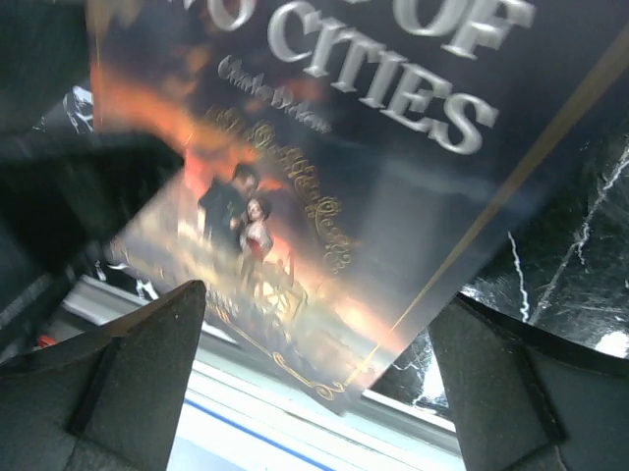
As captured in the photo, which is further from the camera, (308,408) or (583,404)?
(308,408)

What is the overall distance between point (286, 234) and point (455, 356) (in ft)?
0.214

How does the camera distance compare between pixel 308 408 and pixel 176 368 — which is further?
pixel 308 408

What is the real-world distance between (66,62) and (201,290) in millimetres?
97

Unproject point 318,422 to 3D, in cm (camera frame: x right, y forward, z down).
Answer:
(0.0, 23.8, 11.4)

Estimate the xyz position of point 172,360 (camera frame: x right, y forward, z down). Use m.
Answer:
(-0.044, 0.115, 0.036)

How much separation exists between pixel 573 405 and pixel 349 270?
7.0 cm

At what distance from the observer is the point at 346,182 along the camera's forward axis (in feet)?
0.346

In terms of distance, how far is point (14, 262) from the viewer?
0.250 ft

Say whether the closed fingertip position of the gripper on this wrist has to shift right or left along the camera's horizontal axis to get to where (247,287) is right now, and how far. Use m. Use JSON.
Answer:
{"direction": "left", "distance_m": 0.027}

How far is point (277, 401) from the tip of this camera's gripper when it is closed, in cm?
13.0

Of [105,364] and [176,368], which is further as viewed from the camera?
[176,368]

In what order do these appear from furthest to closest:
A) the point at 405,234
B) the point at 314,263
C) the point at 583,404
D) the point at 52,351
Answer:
the point at 314,263 > the point at 405,234 > the point at 52,351 > the point at 583,404

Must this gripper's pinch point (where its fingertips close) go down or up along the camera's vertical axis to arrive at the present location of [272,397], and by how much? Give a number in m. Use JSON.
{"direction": "down", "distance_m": 0.082}

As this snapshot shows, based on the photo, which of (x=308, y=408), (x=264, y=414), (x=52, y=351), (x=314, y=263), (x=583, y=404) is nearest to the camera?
(x=583, y=404)

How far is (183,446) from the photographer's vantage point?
36.2 centimetres

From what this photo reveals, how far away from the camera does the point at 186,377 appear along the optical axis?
12.8 cm

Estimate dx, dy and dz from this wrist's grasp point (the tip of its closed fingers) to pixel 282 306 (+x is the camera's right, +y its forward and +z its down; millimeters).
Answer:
(-12, 1, 7)

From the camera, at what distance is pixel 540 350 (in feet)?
0.263

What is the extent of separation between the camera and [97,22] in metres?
0.119

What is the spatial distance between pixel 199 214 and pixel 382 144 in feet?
0.257

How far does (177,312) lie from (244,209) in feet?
0.129

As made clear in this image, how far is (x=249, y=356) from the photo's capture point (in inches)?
9.11

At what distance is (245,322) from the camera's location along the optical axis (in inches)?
6.61

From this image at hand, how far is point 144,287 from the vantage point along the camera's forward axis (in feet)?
0.766

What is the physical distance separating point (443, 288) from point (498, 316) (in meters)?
0.016

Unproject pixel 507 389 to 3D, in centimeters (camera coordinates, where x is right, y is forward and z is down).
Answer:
(4.2, 8.5, 3.3)
